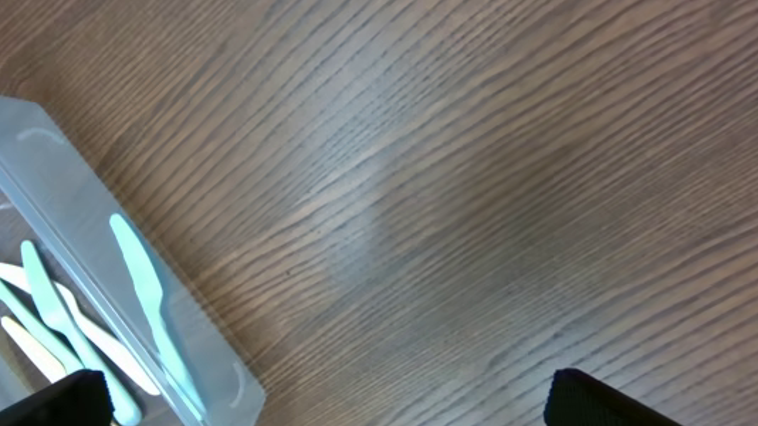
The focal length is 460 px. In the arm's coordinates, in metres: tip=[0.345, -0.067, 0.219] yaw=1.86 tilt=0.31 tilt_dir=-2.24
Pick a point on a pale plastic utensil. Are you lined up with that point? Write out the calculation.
Pale plastic utensil: at (9, 271)
Spot straight below the gripper: (383, 213)
Error right in the image ≈ -0.306 m
Error up in the image ≈ -0.061 m
Image right, in the arm's axes = (cos(yaw), sin(yaw)) = (cos(1.86), sin(1.86)) = (-0.285, 0.958)
Image up, in the arm's axes = (-sin(yaw), cos(yaw)) = (-0.958, -0.285)
Move = error right · image right + error up · image up = -0.306 · (-0.285, 0.958) + (-0.061) · (-0.958, -0.285) = (0.146, -0.276) m
Goal = tip + move = (0.345, -0.067) + (0.146, -0.276) = (0.491, -0.343) m
Length of the move = √(0.146² + (-0.276)²) = 0.312 m
Lined up (within 0.02 m)? 0.312 ≥ 0.02, so no
